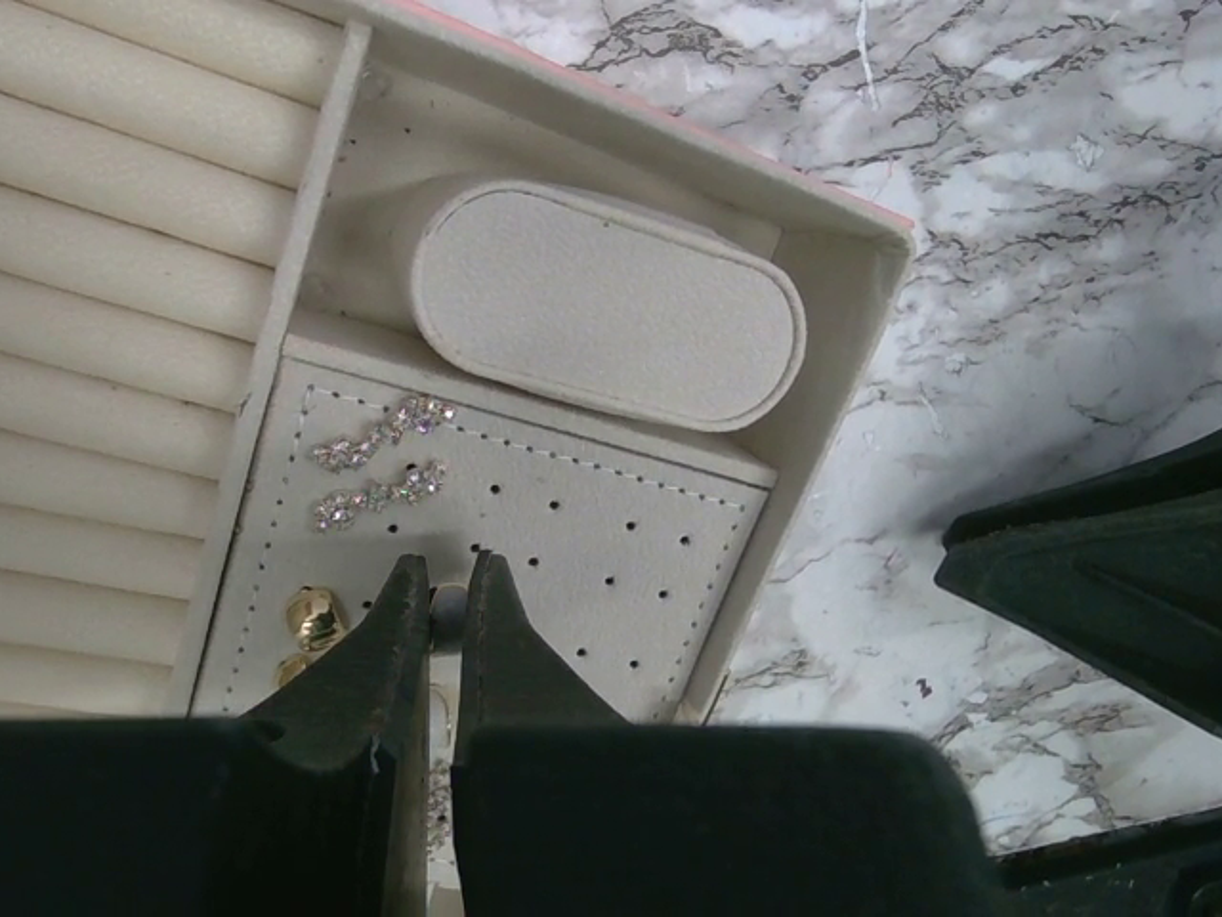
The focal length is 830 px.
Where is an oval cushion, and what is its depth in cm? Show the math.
Pixel: (606, 302)
Edge pixels: (567, 401), (620, 200)
Size in the image = √((620 - 567)² + (401 - 200)²) = 208 px
True size ≈ 3.4 cm
Depth = focal length × true size / size in the image = 830 × 3.4 / 208 = 13.6 cm
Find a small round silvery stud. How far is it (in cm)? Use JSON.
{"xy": [453, 610], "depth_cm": 11.4}
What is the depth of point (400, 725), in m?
0.08
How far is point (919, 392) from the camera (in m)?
0.26
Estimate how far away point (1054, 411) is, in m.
0.27
